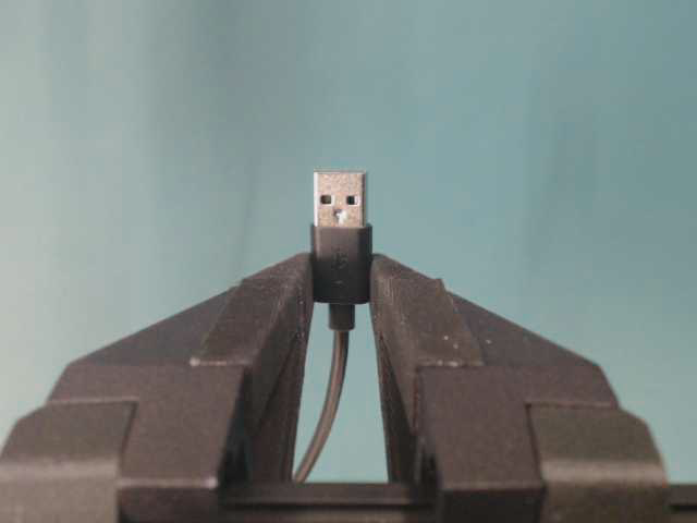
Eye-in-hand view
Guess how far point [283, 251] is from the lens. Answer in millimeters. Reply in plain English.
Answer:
It's roughly 262 millimetres from the lens.
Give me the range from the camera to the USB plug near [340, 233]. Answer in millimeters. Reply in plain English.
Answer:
Around 152 millimetres.
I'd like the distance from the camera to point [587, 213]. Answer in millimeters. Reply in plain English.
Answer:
It's 265 millimetres away.
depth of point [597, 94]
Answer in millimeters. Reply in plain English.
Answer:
About 257 millimetres from the camera.
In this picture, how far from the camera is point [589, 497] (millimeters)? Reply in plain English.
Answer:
It's about 63 millimetres away.
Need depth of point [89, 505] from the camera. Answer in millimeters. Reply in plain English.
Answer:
Point [89, 505] sits about 62 millimetres away.
